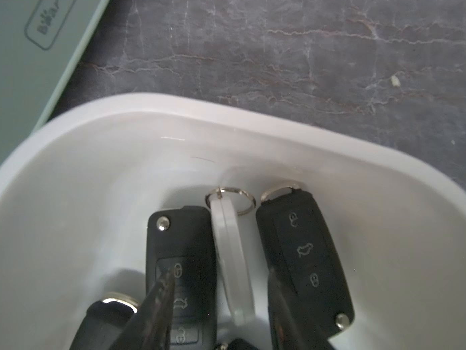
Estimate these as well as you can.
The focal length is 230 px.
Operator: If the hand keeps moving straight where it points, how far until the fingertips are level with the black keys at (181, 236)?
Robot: It's 1.7 cm.
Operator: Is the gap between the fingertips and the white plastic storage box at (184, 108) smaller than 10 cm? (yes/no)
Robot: yes
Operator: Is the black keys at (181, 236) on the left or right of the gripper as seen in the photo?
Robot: It's left for the black keys at (181, 236).
